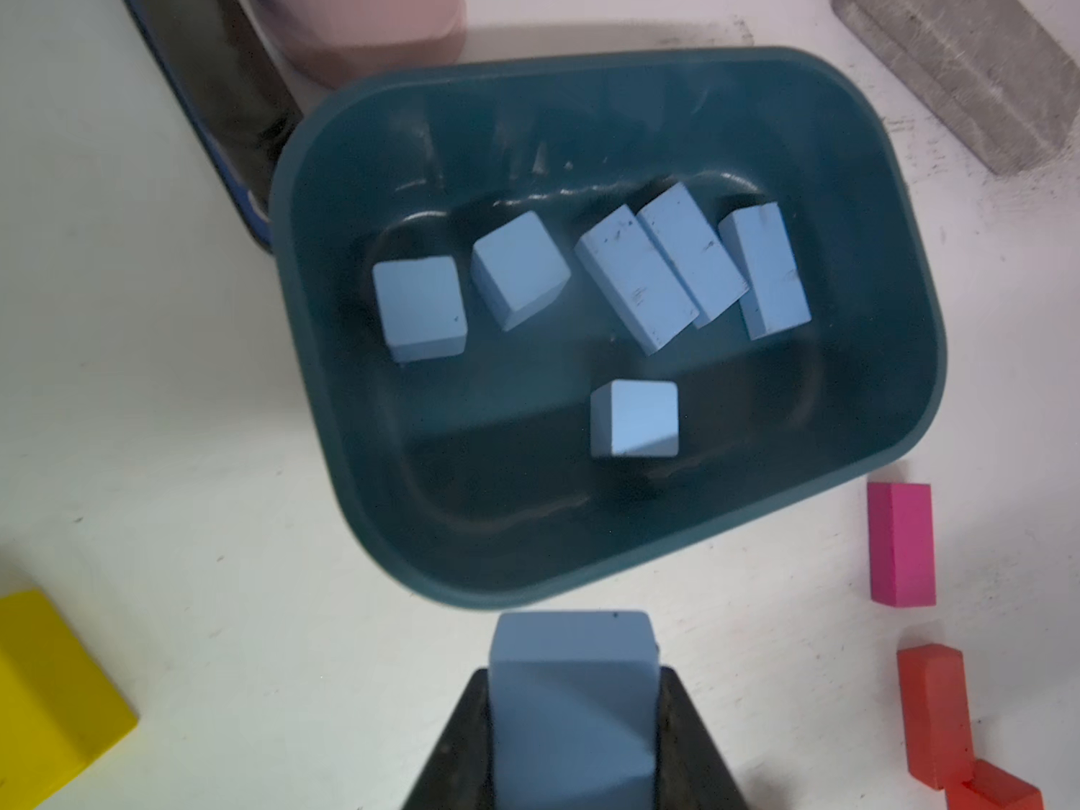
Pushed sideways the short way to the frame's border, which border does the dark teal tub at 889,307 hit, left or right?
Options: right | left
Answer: right
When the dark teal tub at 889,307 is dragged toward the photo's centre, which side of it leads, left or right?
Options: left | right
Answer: left
